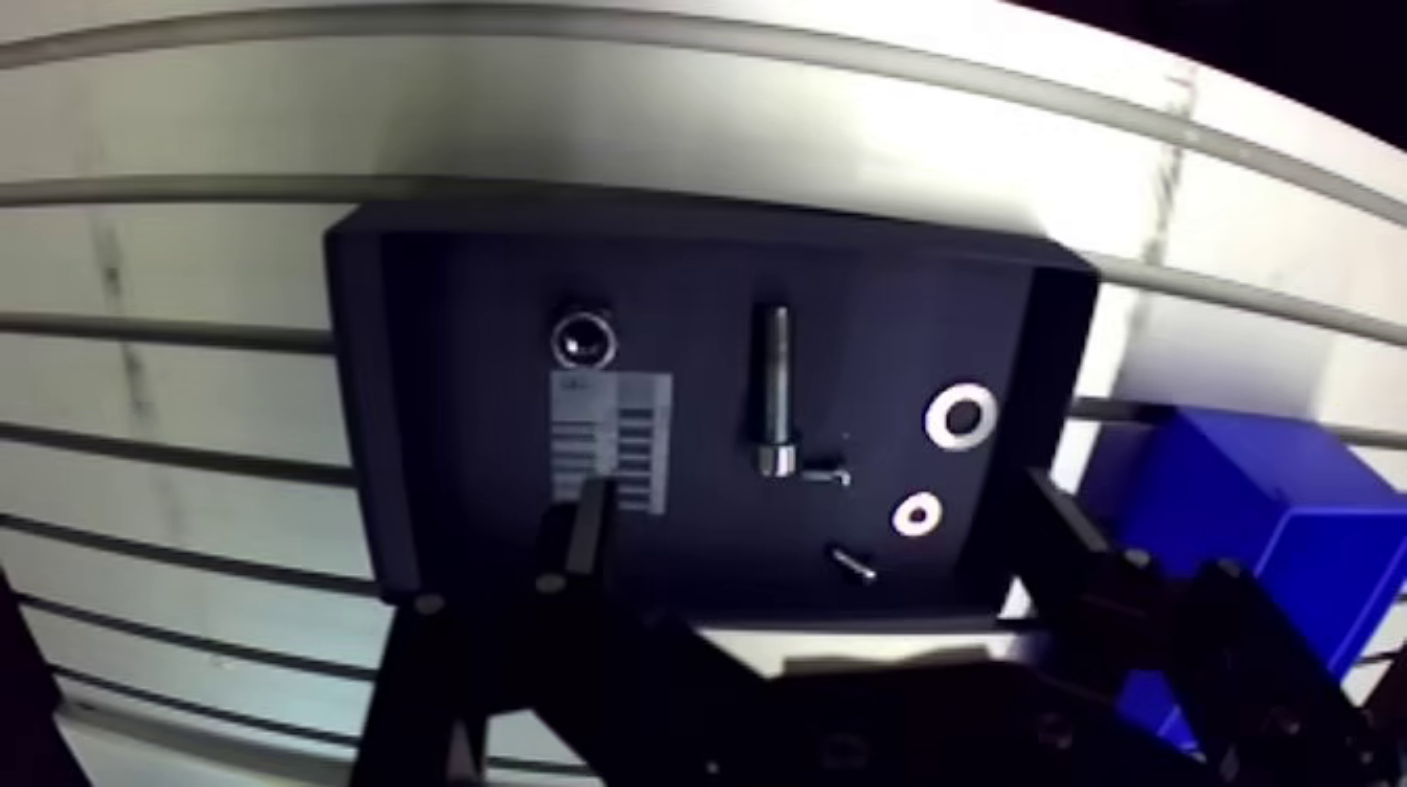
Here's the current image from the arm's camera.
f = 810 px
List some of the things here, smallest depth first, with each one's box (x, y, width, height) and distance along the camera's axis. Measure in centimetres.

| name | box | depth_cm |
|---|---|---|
| blue plastic bin | [1118, 408, 289, 339] | 18.9 |
| silver metal bolt | [758, 306, 40, 171] | 23.3 |
| black tray | [327, 186, 770, 440] | 23.7 |
| silver metal washer | [923, 383, 76, 69] | 24.2 |
| silver metal washer | [892, 492, 52, 46] | 26.2 |

